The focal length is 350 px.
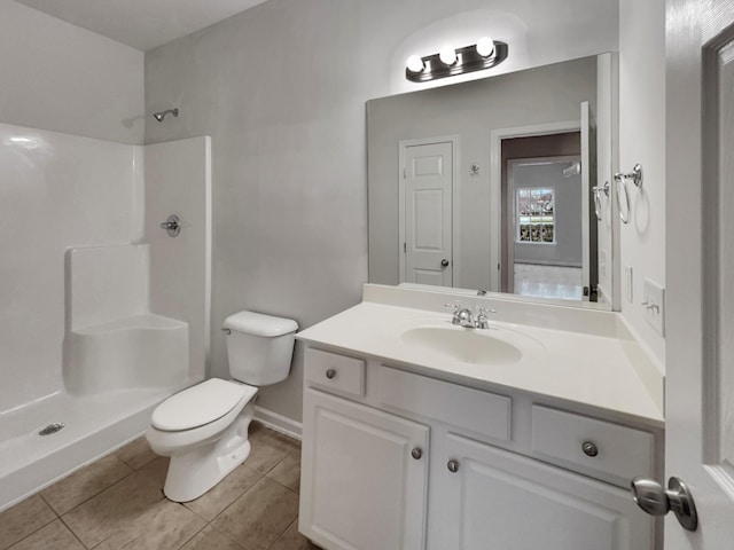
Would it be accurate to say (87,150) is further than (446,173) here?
Yes

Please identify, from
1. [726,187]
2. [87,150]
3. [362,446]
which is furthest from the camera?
[87,150]

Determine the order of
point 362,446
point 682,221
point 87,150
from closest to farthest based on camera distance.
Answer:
point 682,221 → point 362,446 → point 87,150

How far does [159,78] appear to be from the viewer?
7.97 feet

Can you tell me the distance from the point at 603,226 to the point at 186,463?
6.56 feet

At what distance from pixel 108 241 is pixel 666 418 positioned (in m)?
2.92

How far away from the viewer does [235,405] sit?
167 centimetres

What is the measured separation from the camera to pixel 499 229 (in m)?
1.44

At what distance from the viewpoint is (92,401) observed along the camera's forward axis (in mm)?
2158

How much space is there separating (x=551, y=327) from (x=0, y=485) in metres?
2.38

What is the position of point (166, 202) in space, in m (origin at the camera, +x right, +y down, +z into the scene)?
(-1.38, -0.50, 2.40)

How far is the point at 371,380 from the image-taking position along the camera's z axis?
112cm

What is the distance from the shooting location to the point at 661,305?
0.77 meters

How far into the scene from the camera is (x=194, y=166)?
2238 millimetres

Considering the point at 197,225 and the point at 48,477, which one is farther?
the point at 197,225

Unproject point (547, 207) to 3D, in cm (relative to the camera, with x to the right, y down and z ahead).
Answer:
(70, -26, 135)

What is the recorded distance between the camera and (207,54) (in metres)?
2.19

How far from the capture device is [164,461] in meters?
1.84

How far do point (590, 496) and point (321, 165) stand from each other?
1.67 metres

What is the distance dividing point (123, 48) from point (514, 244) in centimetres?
285

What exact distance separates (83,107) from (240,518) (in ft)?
8.51

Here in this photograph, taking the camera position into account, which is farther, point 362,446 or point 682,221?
point 362,446

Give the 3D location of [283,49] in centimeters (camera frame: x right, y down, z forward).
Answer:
(-45, -123, 190)
